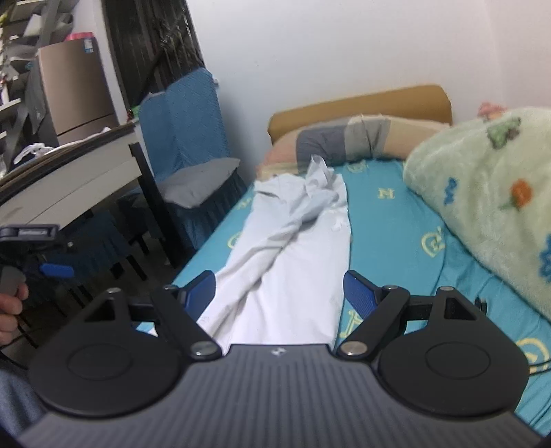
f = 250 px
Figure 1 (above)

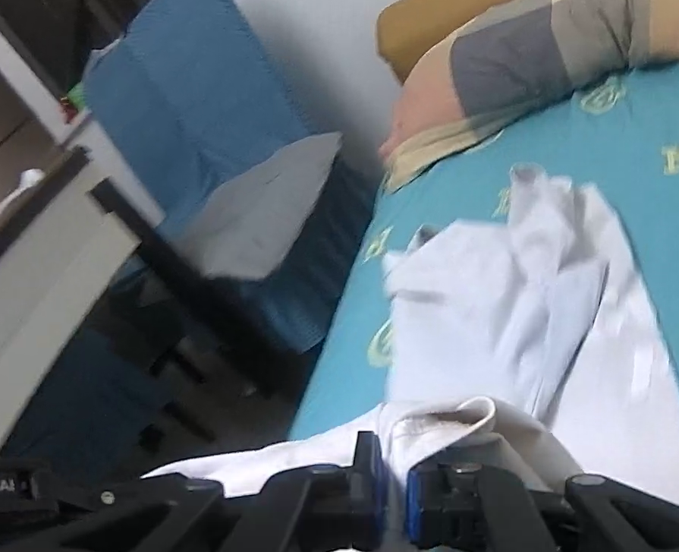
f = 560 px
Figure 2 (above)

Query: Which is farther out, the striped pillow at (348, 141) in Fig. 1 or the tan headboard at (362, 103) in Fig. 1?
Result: It's the tan headboard.
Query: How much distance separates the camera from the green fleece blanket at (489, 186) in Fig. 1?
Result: Somewhere near 29.6 cm.
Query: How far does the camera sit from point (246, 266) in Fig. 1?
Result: That's 42.6 cm.
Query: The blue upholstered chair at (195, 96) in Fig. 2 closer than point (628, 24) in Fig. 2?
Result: No.
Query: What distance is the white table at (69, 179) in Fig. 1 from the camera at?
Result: That's 55.2 cm.
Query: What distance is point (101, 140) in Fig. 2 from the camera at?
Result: I'd estimate 177.4 cm.
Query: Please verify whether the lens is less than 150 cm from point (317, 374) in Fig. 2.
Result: Yes.
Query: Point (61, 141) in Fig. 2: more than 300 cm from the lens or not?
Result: No.
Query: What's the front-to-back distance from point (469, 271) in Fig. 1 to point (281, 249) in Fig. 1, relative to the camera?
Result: Around 15.2 cm, I think.
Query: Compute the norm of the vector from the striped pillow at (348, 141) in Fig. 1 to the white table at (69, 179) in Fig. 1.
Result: That's roughly 86.9 cm.
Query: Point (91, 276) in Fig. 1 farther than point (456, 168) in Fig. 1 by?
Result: That's about 54.2 cm.
